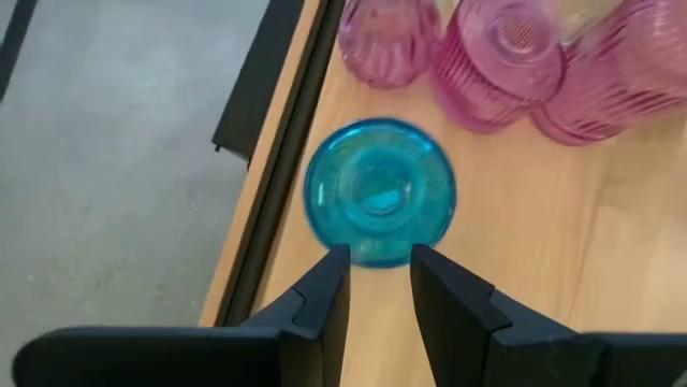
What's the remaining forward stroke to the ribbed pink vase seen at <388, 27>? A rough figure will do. Approximately 101 mm.
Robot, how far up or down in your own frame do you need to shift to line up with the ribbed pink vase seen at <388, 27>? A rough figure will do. That's 77 mm up, gripper frame.
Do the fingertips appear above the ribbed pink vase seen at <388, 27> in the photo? No.
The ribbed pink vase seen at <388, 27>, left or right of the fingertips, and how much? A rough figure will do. Probably 11 mm to the right.
